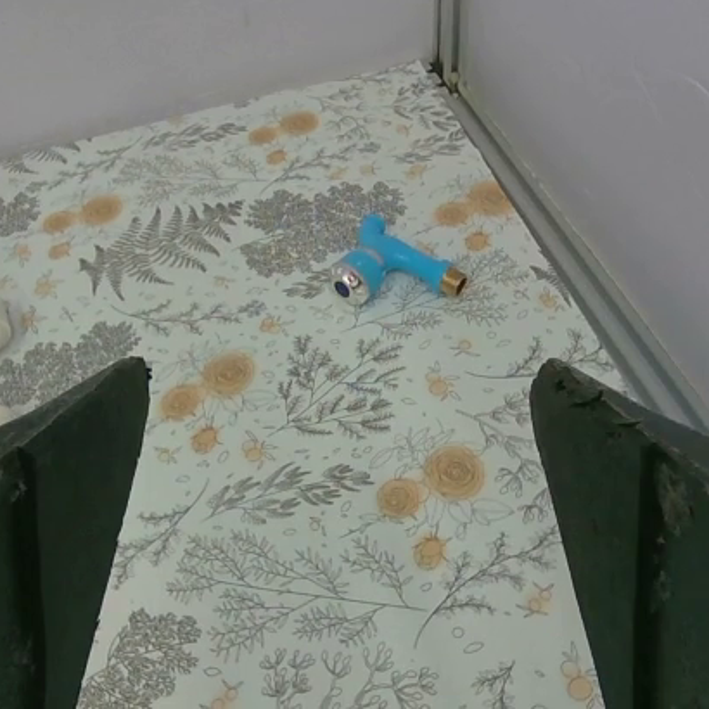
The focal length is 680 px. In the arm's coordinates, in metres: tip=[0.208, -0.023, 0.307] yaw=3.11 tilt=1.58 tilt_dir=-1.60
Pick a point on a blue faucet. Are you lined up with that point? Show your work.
Blue faucet: pixel (362, 268)
Spot straight below the gripper: (393, 665)
Error right in the picture: about -0.007 m
Error up in the picture: about 0.267 m
Picture right, in the arm's axes = (cos(yaw), sin(yaw)) = (cos(3.11), sin(3.11)) = (-1.000, 0.032)
Picture up, in the arm's axes = (-sin(yaw), cos(yaw)) = (-0.032, -1.000)
Move = error right * picture right + error up * picture up = -0.007 * (-1.000, 0.032) + 0.267 * (-0.032, -1.000) = (-0.002, -0.267) m
Target = tip + move = (0.208, -0.023) + (-0.002, -0.267) = (0.206, -0.290) m
Distance to move = sqrt((-0.002)^2 + (-0.267)^2) = 0.267 m
Lined up (within 0.02 m)? 0.267 >= 0.02, so no
